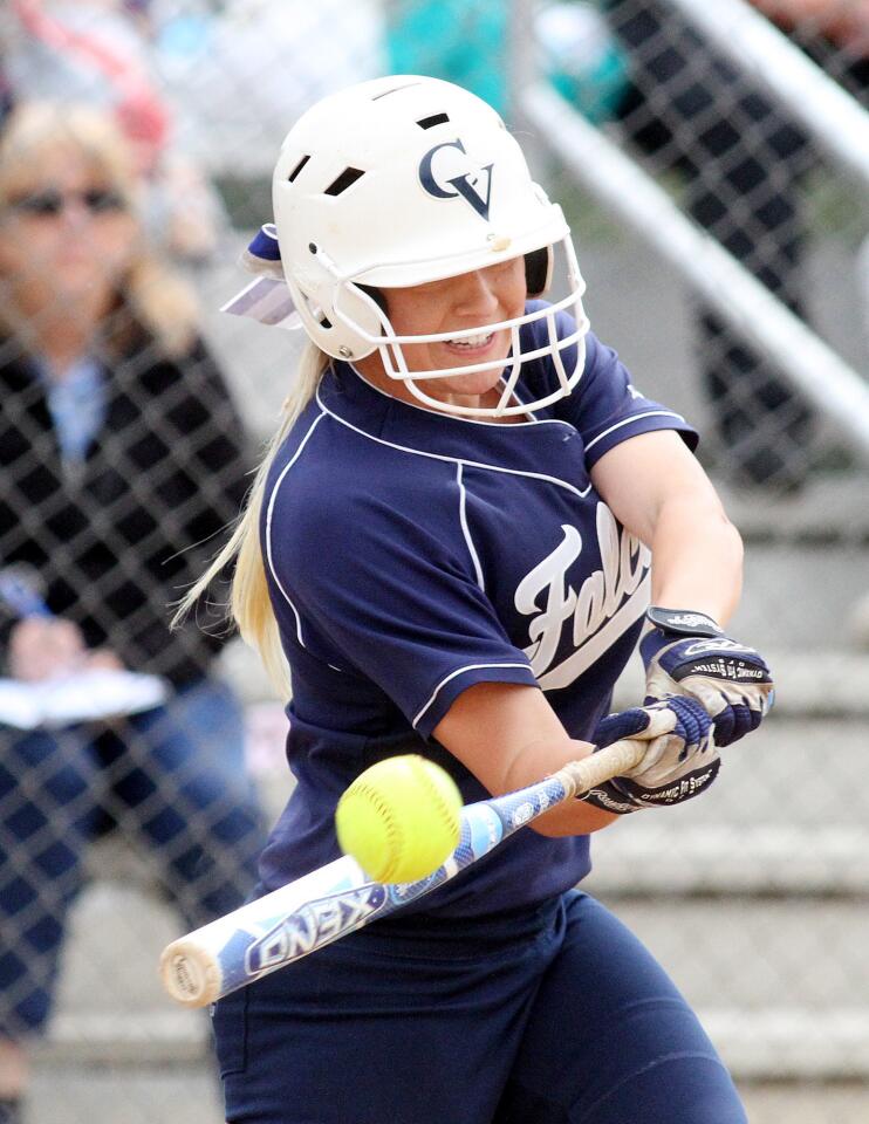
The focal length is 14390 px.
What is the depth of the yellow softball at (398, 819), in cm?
1357.7
